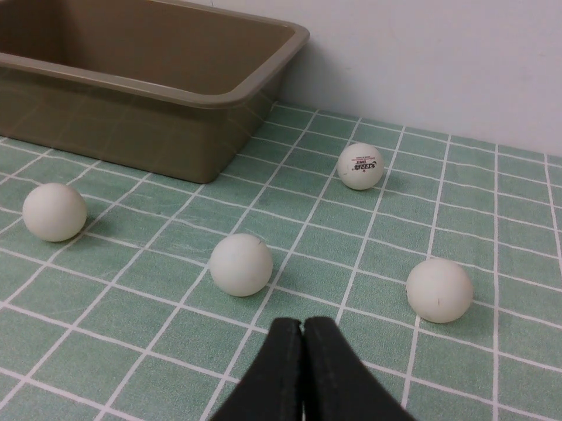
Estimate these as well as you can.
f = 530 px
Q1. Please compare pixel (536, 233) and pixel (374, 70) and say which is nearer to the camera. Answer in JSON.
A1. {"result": "pixel (536, 233)"}

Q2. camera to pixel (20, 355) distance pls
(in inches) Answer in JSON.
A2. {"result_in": 11.6}

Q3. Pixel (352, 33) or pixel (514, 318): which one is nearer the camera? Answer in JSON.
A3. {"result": "pixel (514, 318)"}

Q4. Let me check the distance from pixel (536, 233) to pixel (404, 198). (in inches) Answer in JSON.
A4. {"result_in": 4.3}

